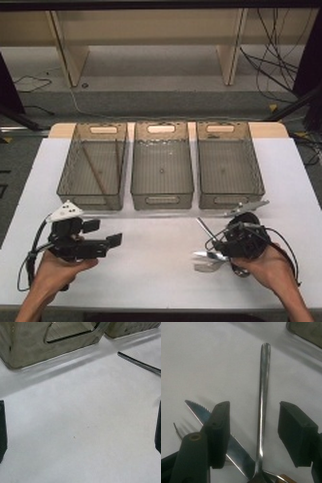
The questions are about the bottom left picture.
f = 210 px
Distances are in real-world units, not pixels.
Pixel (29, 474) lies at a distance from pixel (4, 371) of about 0.114 meters.
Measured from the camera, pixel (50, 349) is 0.236 meters away.
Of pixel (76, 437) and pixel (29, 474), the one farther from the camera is pixel (76, 437).
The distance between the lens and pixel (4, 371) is 0.222 meters.
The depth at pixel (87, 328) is 0.263 meters.
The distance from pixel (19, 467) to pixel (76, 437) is 0.062 meters.
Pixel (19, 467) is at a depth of 0.173 meters.
